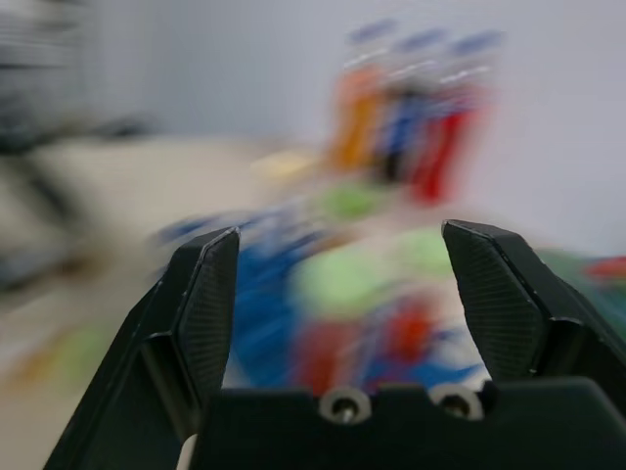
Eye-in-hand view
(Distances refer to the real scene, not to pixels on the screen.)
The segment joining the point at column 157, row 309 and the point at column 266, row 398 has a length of 2.5 cm.
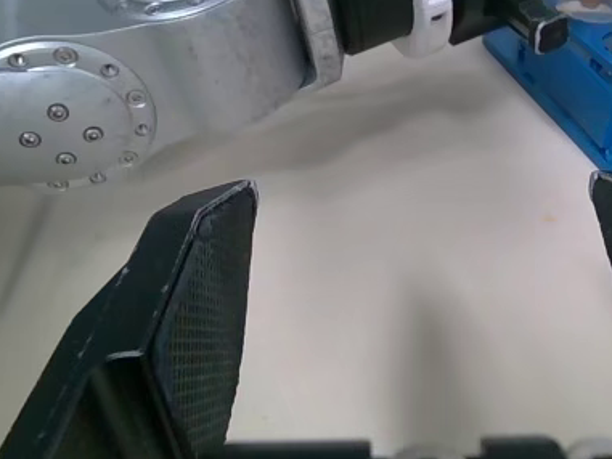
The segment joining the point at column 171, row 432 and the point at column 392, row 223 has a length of 16.4 cm.
